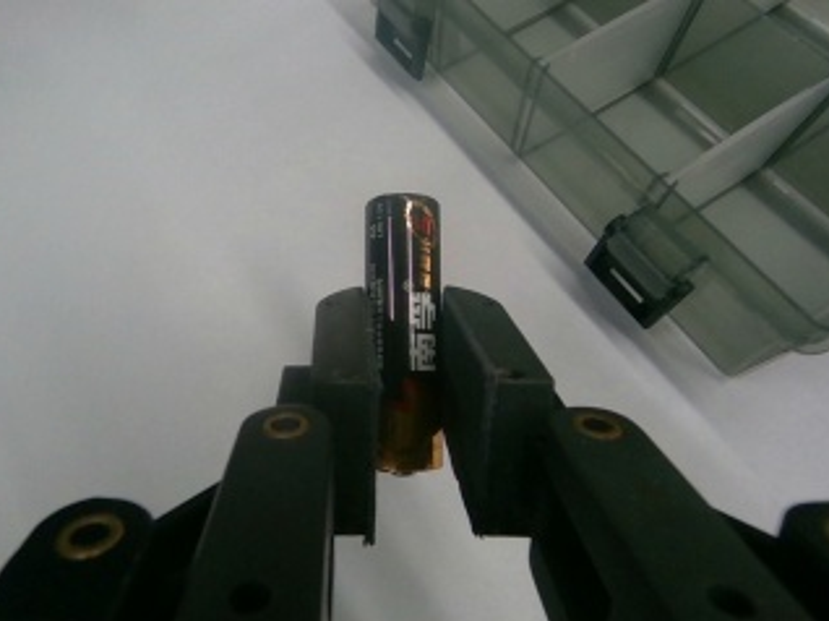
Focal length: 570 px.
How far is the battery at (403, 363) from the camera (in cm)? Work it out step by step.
Physical size ≈ 4.8 cm
Edges: (402, 194), (405, 473)
Size in pixels = √((405 − 402)² + (473 − 194)²) = 279 px
Distance from the camera = focal length × physical size ÷ size in pixels = 570 × 4.8 ÷ 279 = 9.8 cm
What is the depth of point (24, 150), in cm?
21.7
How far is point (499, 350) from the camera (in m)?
0.081
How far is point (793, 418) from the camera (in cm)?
15.5
